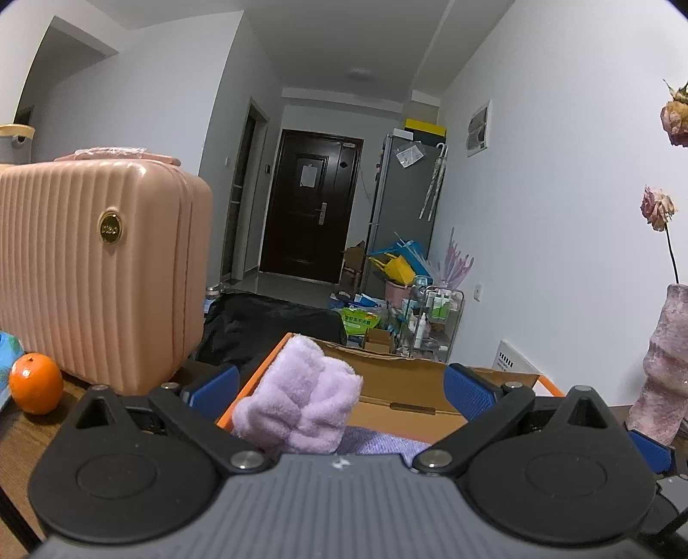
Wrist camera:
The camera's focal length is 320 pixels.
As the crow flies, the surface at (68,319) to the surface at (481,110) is 7.6 feet.
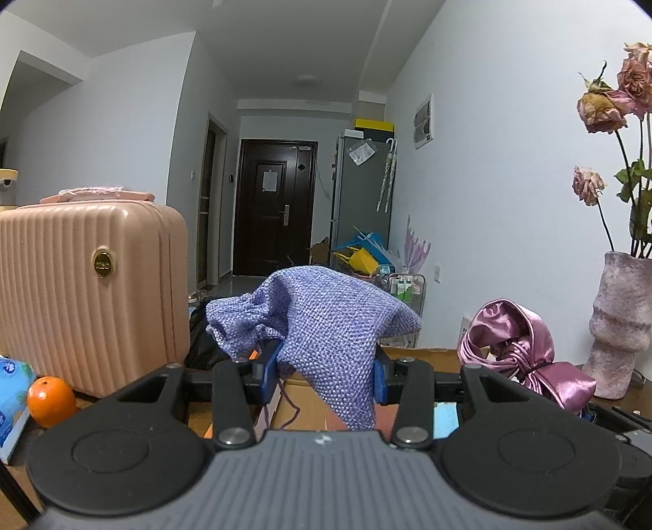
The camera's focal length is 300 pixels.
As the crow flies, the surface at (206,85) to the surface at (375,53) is 5.7 feet.
